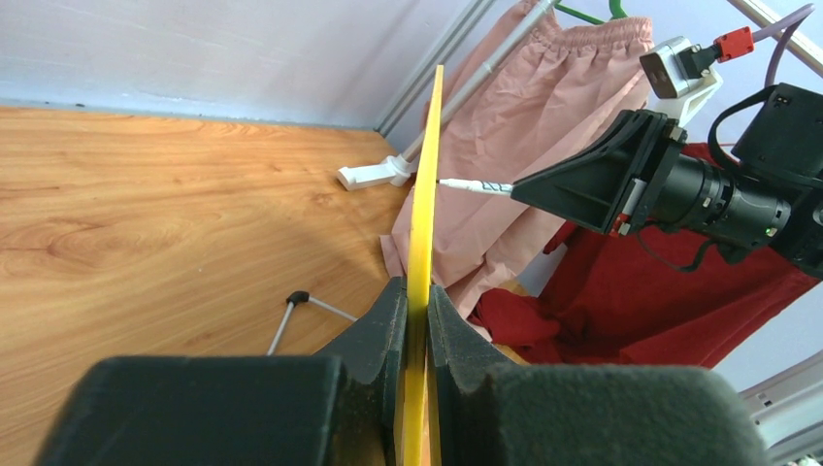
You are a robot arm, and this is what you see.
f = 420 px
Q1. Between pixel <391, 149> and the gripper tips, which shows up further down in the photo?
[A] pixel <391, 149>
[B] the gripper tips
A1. B

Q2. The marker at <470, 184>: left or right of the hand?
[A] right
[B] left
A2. A

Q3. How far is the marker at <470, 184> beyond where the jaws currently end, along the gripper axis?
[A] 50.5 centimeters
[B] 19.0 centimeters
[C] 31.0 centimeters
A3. B

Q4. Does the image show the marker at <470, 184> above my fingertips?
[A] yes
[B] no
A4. A

